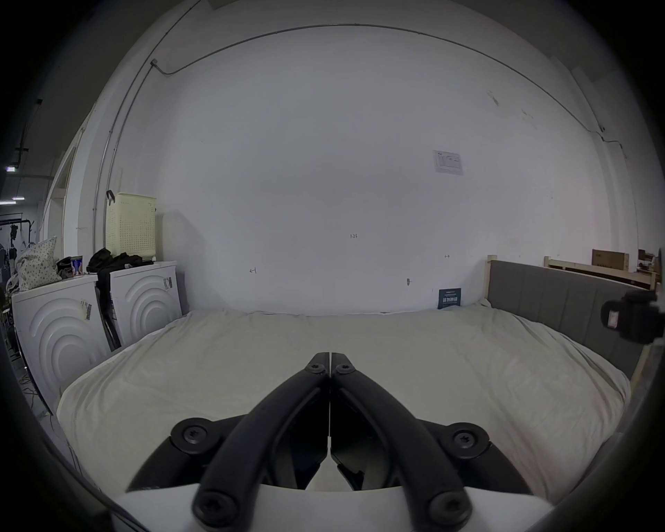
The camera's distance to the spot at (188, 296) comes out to 1.254 metres.
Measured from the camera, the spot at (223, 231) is 1.183 metres away.
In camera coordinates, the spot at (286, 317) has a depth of 1.067 metres.
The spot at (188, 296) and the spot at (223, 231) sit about 0.608 metres from each other.
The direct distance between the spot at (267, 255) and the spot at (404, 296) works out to 0.893 metres.
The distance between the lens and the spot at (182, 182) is 1.150 metres.
